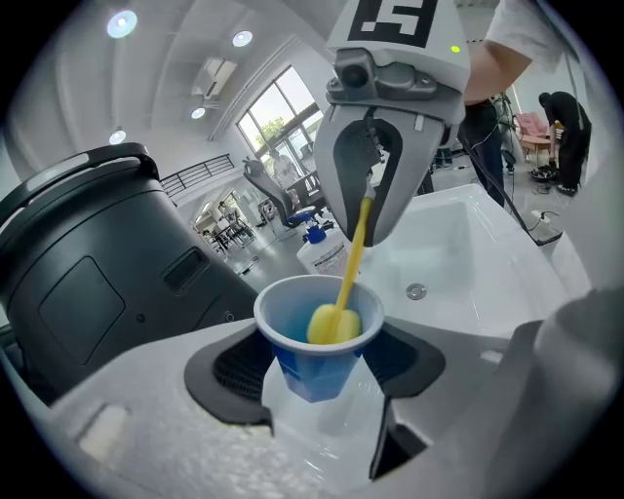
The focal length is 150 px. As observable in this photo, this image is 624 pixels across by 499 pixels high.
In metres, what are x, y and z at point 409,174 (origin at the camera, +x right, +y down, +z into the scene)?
(0.061, -0.044, 0.080)

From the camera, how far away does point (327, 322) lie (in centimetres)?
8.4

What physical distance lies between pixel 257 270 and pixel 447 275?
2.23 meters

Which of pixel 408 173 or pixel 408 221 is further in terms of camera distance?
pixel 408 221

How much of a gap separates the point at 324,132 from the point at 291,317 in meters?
0.15

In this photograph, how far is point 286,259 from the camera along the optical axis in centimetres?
194.8

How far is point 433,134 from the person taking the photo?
6.7 centimetres

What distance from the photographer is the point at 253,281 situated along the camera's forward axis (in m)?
1.91

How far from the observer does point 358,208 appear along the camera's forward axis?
107 millimetres

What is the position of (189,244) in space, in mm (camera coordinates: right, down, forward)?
(-314, 0, 304)

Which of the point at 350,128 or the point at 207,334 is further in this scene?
the point at 350,128

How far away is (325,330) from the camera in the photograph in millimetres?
83

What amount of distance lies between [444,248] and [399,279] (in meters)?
0.19

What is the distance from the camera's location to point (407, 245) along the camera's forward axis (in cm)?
47.8

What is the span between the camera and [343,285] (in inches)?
4.50

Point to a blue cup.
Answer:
(292, 326)

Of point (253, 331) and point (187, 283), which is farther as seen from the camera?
point (187, 283)

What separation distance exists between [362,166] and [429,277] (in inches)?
16.65
